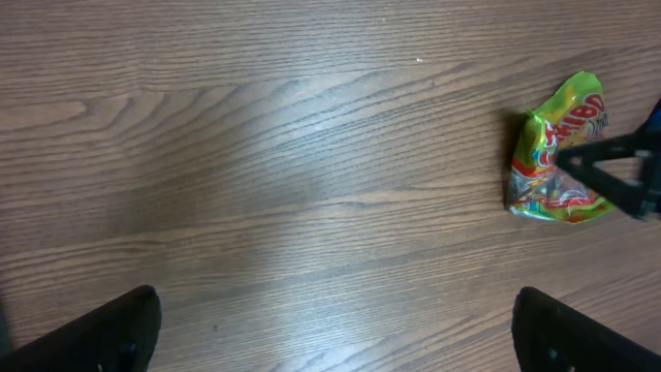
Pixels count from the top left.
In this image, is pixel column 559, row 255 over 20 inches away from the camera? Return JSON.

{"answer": false}

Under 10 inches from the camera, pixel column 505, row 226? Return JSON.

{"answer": false}

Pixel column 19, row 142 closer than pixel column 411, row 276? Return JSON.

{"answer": true}

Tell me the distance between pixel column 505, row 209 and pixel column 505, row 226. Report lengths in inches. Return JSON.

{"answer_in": 0.8}

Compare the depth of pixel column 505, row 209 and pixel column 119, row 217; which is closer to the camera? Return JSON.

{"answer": "pixel column 119, row 217"}

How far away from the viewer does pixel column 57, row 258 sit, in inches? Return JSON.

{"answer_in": 11.7}

